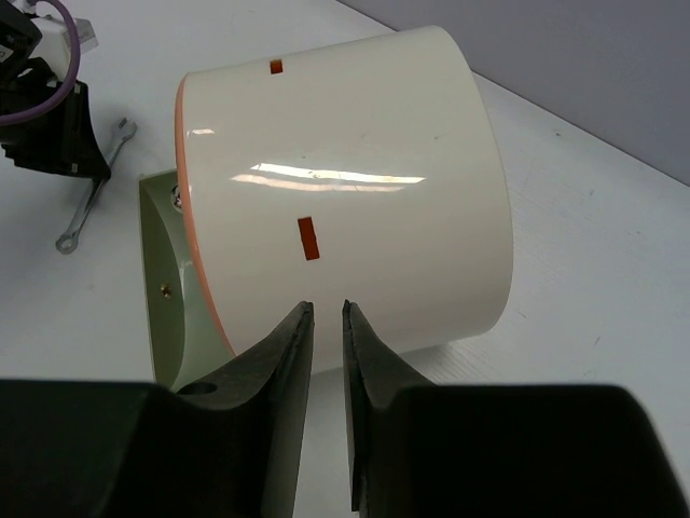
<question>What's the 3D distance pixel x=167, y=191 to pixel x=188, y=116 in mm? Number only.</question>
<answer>197</answer>
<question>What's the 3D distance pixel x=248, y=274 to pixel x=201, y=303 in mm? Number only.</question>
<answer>225</answer>
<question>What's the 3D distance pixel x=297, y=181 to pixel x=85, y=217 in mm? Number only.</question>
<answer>414</answer>
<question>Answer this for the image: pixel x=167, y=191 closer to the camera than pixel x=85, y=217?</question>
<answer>yes</answer>
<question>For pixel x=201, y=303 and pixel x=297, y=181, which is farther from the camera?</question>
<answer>pixel x=201, y=303</answer>
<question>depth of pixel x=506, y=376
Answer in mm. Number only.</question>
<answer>414</answer>
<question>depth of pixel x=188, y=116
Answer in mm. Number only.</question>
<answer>233</answer>
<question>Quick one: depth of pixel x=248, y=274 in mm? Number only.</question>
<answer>220</answer>
